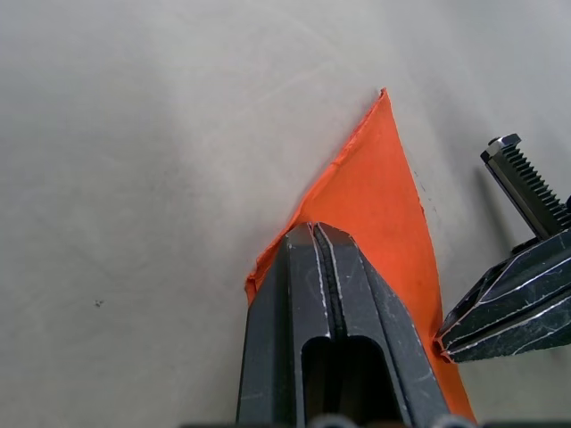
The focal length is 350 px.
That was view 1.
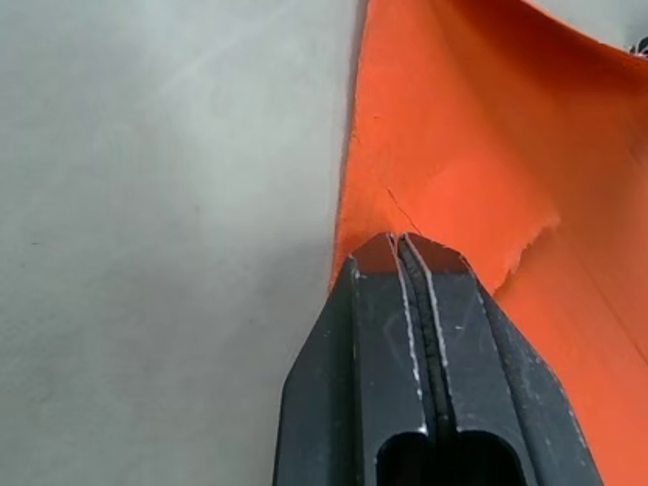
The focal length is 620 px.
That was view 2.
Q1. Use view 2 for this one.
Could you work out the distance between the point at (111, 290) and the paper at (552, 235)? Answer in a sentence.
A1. The segment joining the point at (111, 290) and the paper at (552, 235) has a length of 9.0 centimetres.

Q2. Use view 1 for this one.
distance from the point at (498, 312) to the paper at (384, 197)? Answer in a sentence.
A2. The distance of the point at (498, 312) from the paper at (384, 197) is about 5.2 centimetres.

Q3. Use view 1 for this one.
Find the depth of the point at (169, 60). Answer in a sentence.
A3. The point at (169, 60) appears at a camera distance of 10.5 centimetres.

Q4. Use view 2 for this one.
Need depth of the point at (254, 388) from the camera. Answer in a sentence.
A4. The point at (254, 388) appears at a camera distance of 9.2 centimetres.

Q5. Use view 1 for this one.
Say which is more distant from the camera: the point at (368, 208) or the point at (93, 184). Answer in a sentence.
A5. In terms of distance to the camera, between the point at (368, 208) and the point at (93, 184) the larger belongs to the point at (368, 208).

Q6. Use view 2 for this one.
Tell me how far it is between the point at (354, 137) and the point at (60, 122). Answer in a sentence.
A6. The actual distance between the point at (354, 137) and the point at (60, 122) is close to 4.8 centimetres.

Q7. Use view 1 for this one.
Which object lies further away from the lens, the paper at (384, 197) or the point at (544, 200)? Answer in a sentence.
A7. Between the paper at (384, 197) and the point at (544, 200), the object deeper in the scene is the point at (544, 200).

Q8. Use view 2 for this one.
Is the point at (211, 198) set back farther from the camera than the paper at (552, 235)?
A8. No

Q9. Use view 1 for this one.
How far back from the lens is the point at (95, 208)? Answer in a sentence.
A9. As far as I can tell, the point at (95, 208) is 8.2 centimetres from the camera.

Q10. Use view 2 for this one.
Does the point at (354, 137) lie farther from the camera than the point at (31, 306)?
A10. Yes

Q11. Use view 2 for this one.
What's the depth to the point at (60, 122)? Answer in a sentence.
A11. From the lens, the point at (60, 122) is about 8.8 centimetres away.

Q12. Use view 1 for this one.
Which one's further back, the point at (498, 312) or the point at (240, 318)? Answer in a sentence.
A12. Between the point at (498, 312) and the point at (240, 318), the more distant from the lens is the point at (498, 312).

